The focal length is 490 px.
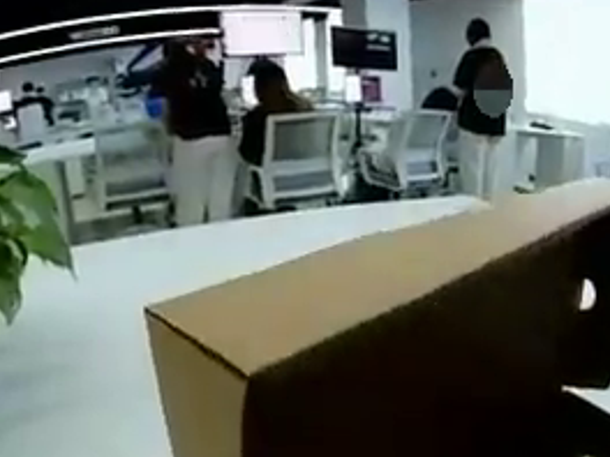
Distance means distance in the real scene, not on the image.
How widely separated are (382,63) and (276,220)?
10.778ft

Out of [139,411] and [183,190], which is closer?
[139,411]

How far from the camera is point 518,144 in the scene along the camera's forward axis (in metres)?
4.54

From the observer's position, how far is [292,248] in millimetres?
866

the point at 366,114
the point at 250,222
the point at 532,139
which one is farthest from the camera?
the point at 532,139

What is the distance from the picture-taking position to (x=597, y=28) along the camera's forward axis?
4413mm

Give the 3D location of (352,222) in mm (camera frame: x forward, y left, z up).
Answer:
(1022, -99, 14)

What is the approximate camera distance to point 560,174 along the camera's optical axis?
443.2cm

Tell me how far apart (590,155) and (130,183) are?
443.0 cm

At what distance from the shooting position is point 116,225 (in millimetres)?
3166

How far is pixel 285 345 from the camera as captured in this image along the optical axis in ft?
0.24

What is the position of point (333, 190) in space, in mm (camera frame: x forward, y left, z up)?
(2974, -177, 235)

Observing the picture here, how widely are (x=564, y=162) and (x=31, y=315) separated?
487.1 cm

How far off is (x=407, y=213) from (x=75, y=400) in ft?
2.78

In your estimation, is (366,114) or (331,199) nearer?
(331,199)

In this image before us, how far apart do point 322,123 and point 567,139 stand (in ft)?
9.64

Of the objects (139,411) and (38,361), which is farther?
(38,361)

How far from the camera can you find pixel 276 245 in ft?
2.89

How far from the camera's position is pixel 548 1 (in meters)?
4.91

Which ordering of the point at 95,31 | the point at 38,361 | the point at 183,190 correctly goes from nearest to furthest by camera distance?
1. the point at 38,361
2. the point at 183,190
3. the point at 95,31

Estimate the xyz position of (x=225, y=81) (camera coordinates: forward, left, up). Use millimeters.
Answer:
(2783, 440, 882)

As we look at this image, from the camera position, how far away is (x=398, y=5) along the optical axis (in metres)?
6.23

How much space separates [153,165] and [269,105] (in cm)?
87.6
